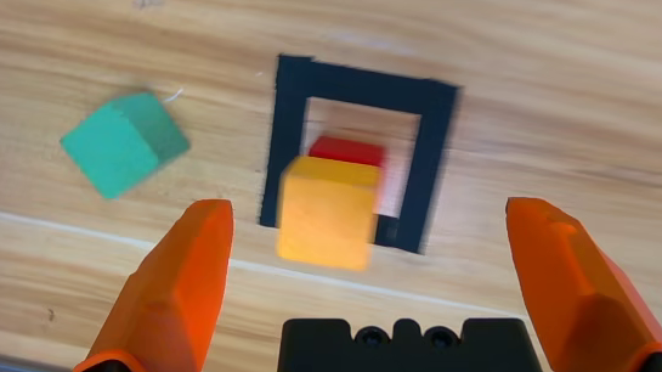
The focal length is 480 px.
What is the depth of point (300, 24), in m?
0.258
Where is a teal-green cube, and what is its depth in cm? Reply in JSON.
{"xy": [129, 136], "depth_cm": 24.2}
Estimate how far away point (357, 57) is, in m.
0.261
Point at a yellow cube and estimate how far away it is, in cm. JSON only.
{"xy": [326, 221], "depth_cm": 20.4}
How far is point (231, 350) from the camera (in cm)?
32.3
